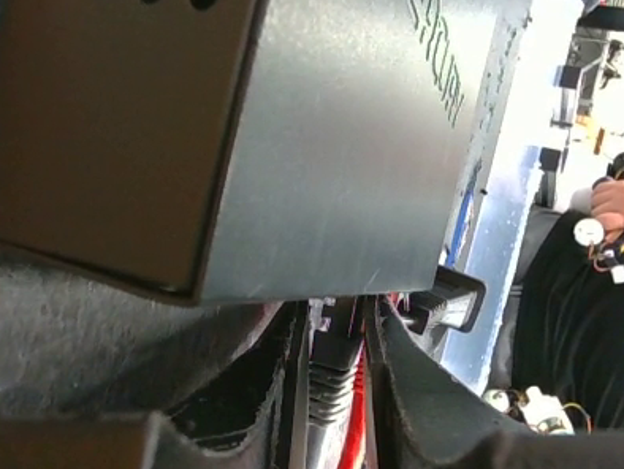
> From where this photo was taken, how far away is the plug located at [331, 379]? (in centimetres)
approximately 14 centimetres
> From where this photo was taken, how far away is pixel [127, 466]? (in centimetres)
approximately 3 centimetres
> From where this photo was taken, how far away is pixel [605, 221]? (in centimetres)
approximately 92 centimetres
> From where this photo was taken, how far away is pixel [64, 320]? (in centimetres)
approximately 9 centimetres
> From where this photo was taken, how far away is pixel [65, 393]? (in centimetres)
approximately 9 centimetres
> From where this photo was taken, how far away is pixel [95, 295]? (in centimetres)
approximately 9 centimetres
